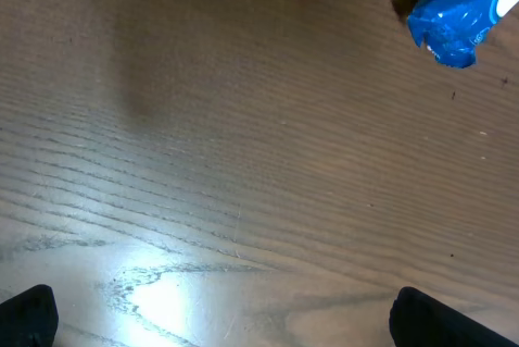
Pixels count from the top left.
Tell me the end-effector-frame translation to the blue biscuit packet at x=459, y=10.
12.5 centimetres right, then 7.2 centimetres up, then 13.3 centimetres forward

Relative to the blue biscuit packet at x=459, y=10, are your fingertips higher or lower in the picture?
lower

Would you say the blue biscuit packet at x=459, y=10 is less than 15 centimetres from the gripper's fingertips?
no

